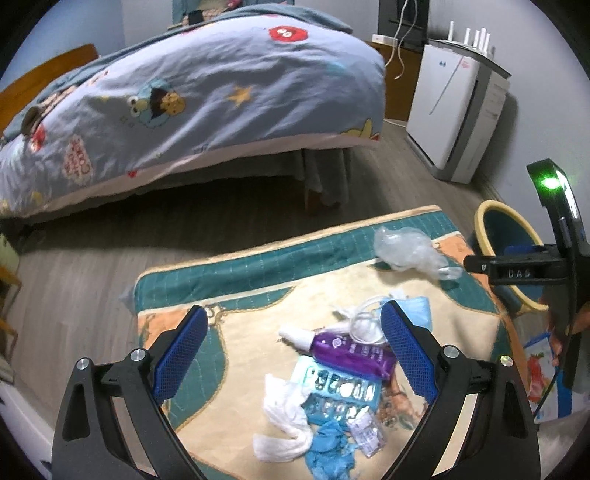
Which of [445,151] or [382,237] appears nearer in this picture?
[382,237]

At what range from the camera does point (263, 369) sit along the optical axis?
21.4cm

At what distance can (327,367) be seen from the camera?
0.210 meters

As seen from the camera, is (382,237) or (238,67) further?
(238,67)

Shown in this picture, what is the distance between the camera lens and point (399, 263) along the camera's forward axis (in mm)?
265

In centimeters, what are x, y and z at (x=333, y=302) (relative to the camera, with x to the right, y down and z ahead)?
(4.6, 6.9, 26.3)

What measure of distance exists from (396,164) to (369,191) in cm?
26.5

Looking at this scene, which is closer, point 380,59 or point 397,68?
point 380,59

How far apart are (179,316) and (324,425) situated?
0.206 m

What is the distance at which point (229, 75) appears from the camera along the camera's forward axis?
32.9cm

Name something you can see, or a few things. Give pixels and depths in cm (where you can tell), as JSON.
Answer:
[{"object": "rug", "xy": [236, 355], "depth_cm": 22.2}, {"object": "blue blister pack", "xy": [339, 395], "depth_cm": 19.0}, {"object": "bed", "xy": [184, 96], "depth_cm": 34.9}, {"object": "white appliance", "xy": [454, 107], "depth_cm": 59.0}, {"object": "blue glove", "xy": [332, 451]}, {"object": "white tissue", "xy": [284, 417], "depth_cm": 16.9}]

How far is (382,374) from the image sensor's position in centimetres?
19.2

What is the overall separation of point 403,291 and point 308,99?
1.119ft

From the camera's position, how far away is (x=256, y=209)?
0.673 m

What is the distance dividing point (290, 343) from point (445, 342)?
196 mm

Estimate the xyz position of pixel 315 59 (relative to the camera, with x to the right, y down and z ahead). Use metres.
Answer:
(0.036, -0.322, 0.299)

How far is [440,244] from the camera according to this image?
1.021 feet

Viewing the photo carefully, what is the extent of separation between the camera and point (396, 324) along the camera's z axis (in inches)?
3.71
